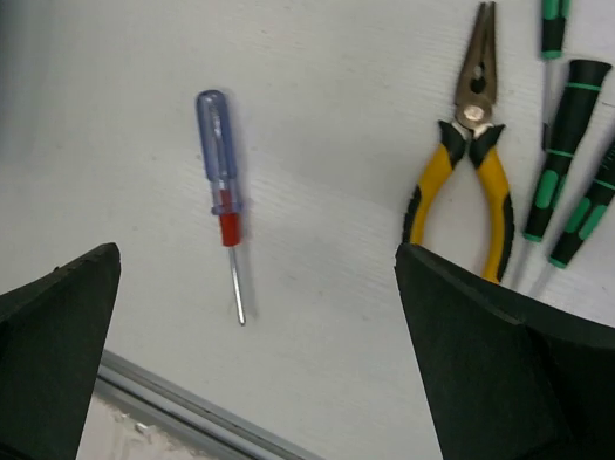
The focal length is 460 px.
Prompt: Measuring the handle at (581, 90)'s sideways offset from the gripper along the camera's right-to-left axis, is it positive or negative? Return JSON.
Response: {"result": "negative"}

Prompt: Suppose someone nudged the handle farther from the gripper. In the camera's view, would it shift left or right? Return JSON.
Response: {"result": "right"}

